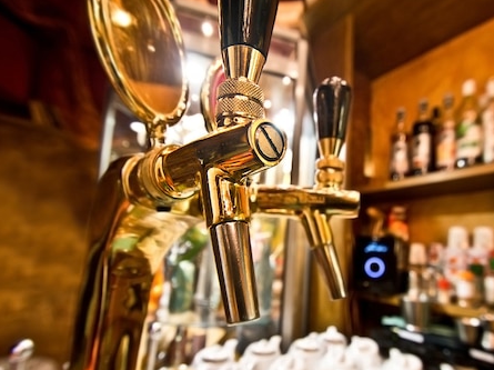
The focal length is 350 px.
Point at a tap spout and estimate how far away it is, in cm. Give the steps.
Position in the image: (312, 220)
Edges: (283, 186), (346, 293)
Size in the image = √((346 − 283)² + (293 − 186)²) = 124 px
Physical size ≈ 10.5 cm
Distance from the camera = focal length × physical size ÷ size in the image = 350 × 10.5 ÷ 124 = 29.6 cm
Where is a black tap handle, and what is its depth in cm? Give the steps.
Position in the image: (332, 113)
Edges: (329, 155), (334, 77)
Size in the image = √((334 − 329)² + (155 − 77)²) = 78 px
Physical size ≈ 7.7 cm
Distance from the camera = focal length × physical size ÷ size in the image = 350 × 7.7 ÷ 78 = 34.6 cm
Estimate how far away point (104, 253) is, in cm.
28.4
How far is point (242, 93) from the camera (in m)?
0.206
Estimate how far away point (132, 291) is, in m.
0.297
